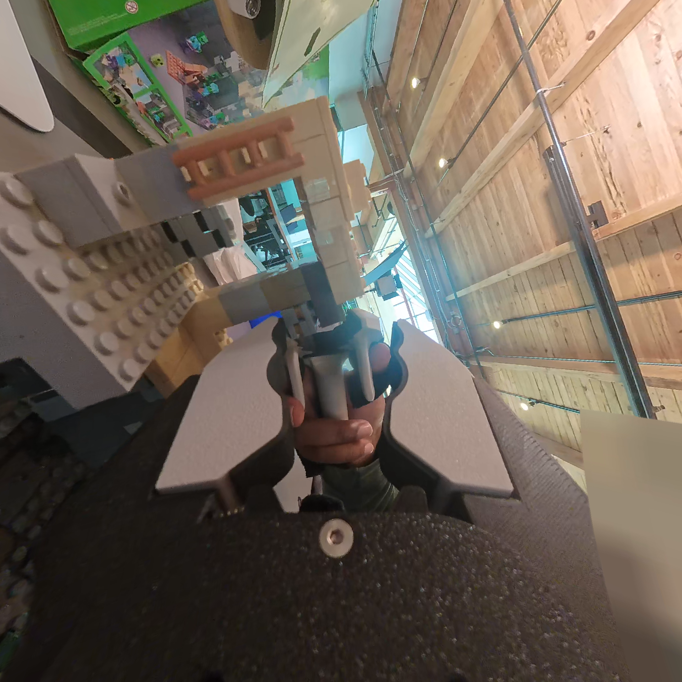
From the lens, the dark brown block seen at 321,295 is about 13.2 centimetres away.
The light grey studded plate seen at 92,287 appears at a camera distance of 7.2 centimetres.
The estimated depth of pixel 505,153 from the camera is 308.8 centimetres.
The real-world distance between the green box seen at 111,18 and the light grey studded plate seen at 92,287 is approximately 37.5 centimetres.
